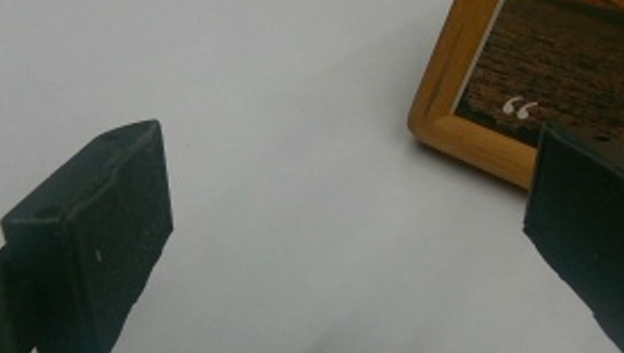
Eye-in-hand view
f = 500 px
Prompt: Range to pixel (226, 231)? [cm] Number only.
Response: 16.8

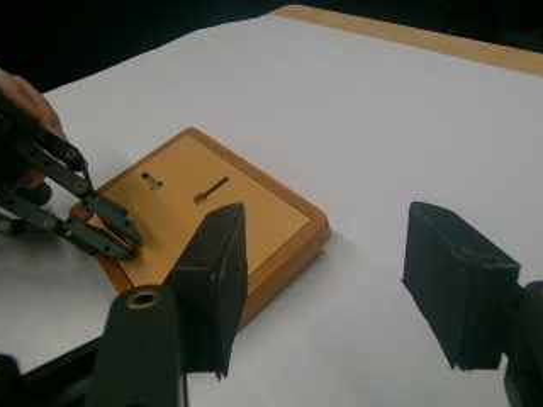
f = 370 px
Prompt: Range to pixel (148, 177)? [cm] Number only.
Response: 30.4

